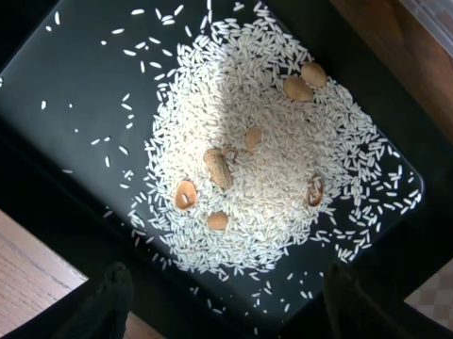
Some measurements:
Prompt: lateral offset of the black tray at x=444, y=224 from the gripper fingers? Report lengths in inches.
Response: right by 5.4 inches

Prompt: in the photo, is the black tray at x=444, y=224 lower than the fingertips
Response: no

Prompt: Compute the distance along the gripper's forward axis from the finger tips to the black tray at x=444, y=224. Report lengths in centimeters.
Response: 8.4 centimeters

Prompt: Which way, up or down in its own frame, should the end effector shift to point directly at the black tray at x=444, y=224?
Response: down

